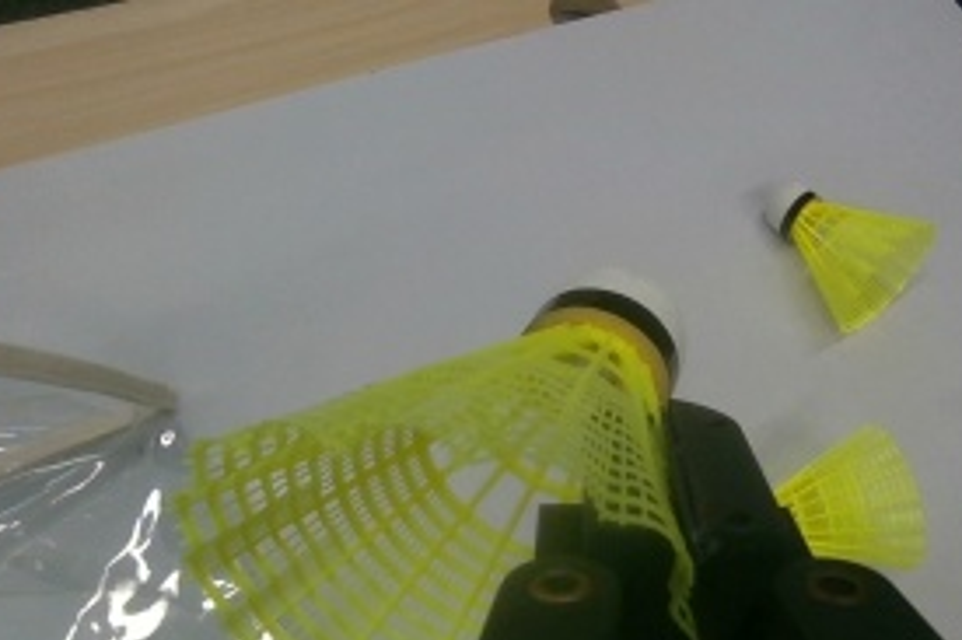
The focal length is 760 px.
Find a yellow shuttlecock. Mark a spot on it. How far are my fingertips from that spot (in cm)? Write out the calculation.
Where the fingertips would meet: at (646, 470), depth ≈ 11.4 cm
Yellow shuttlecock: at (862, 246), depth ≈ 35.9 cm
Ahead = object depth - fingertip depth = 35.9 - 11.4 = 24.5 cm
Right of the fingertips ≈ 12.4 cm
Down from the fingertips ≈ -9.0 cm
Distance = √(ahead² + right² + down²) = √(24.5² + 12.4² + (-9.0)²) = 28.9 cm
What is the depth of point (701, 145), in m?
0.421
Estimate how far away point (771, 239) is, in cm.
40.8
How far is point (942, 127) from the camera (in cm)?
47.0
